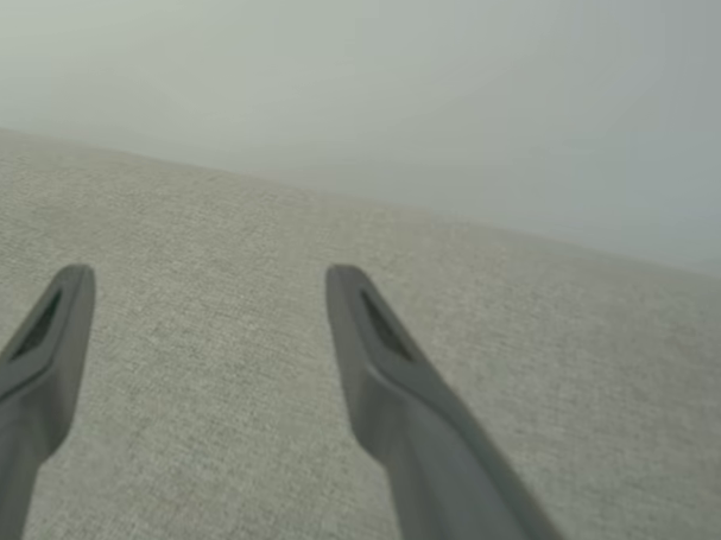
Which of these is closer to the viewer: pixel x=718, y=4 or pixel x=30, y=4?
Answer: Pixel x=718, y=4.
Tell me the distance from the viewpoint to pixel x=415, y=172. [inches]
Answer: 20.4 inches.
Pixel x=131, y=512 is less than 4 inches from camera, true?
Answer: No.
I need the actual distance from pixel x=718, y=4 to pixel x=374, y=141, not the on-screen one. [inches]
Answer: 9.3 inches.
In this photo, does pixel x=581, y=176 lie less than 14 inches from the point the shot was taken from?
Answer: No.
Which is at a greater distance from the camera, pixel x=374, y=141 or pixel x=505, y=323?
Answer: Pixel x=374, y=141.
